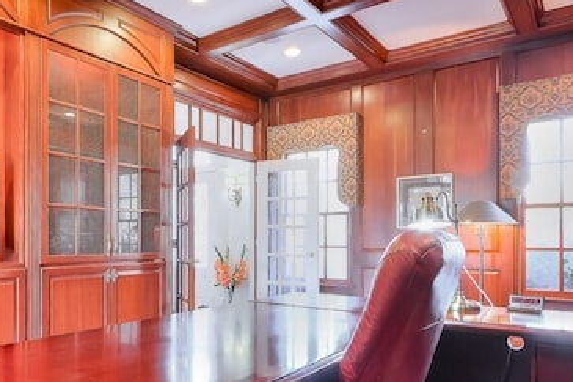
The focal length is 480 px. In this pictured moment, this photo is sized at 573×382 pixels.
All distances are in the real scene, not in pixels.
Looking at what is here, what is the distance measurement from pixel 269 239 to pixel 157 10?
8.65 ft

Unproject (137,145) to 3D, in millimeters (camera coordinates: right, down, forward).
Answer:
(-1157, -349, 3606)

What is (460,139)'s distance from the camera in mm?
4591

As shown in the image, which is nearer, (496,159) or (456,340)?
(456,340)

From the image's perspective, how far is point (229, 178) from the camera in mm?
6311

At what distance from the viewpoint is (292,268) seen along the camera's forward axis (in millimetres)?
5099

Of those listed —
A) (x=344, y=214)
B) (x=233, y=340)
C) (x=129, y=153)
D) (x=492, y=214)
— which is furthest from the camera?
(x=344, y=214)

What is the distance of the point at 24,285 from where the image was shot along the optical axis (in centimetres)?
271

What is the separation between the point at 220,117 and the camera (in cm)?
496

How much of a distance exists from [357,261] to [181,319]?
3358 millimetres

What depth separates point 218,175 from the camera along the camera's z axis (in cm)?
632

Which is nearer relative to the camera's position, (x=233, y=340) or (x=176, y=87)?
(x=233, y=340)

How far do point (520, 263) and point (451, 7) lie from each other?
6.93 ft

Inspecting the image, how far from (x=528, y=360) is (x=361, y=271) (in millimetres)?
2681

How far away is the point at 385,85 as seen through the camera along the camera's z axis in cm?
499

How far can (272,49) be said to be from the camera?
448 cm

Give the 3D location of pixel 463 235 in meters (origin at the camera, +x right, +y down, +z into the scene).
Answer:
(1.54, 0.41, 4.53)

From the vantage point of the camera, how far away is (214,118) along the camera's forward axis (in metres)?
4.87

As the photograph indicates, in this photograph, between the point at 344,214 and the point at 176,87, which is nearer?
the point at 176,87

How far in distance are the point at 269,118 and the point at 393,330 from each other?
4.56 m

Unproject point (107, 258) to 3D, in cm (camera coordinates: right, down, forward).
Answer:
(-130, 49, 329)

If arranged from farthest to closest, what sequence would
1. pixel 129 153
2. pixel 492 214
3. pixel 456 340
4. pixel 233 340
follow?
pixel 129 153 → pixel 492 214 → pixel 456 340 → pixel 233 340

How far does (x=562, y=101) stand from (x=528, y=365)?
8.55 feet
